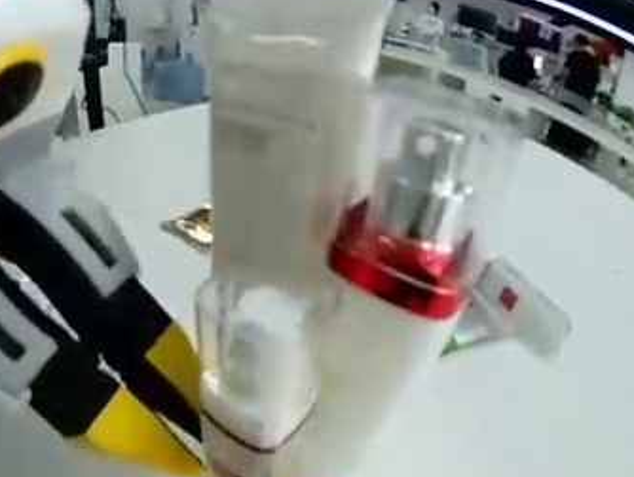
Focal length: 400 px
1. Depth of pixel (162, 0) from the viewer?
352.7 cm.
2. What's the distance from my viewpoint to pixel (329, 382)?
11.1 cm.
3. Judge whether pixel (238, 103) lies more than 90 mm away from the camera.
Yes.
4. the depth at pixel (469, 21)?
434.6 cm.
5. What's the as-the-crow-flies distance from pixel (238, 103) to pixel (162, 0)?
454.8 cm.
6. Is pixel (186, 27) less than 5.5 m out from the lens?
Yes.
